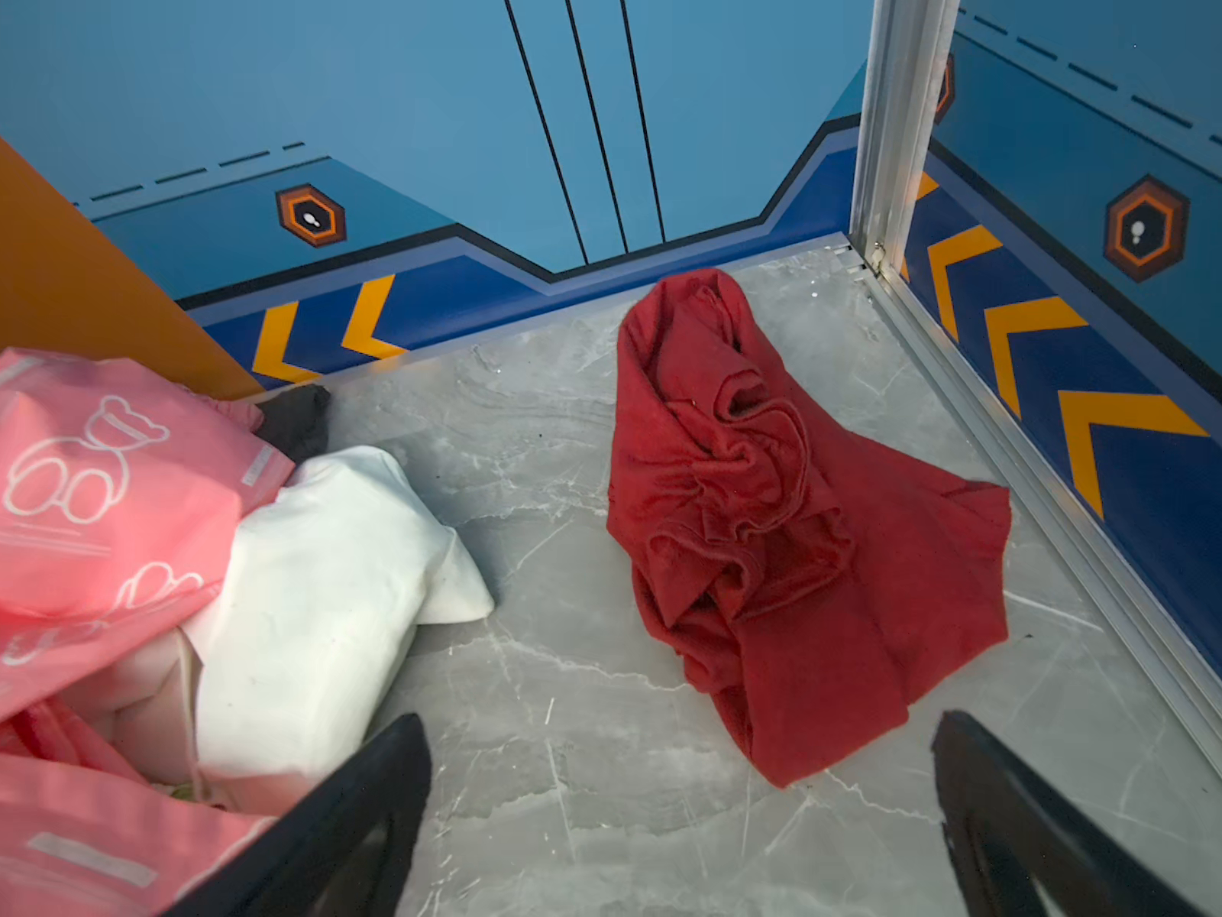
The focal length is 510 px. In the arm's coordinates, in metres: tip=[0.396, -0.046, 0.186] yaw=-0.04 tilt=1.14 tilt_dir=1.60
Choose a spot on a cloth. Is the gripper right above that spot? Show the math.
Cloth: pixel (816, 555)
Where the gripper would land: (733, 818)
Error right in the picture ≈ 0.048 m
Error up in the picture ≈ 0.091 m
Picture right, in the arm's axes = (cos(yaw), sin(yaw)) = (cos(-0.04), sin(-0.04)) = (0.999, -0.040)
Picture up, in the arm's axes = (-sin(yaw), cos(yaw)) = (0.040, 0.999)
Move = error right × picture right + error up × picture up = 0.048 × (0.999, -0.040) + 0.091 × (0.040, 0.999) = (0.052, 0.089) m
New position = tip + move = (0.396, -0.046) + (0.052, 0.089) = (0.448, 0.043) m
Distance to move = √(0.052² + 0.089²) = 0.103 m
Lined up (within 0.02 m)? 0.103 ≥ 0.02, so no
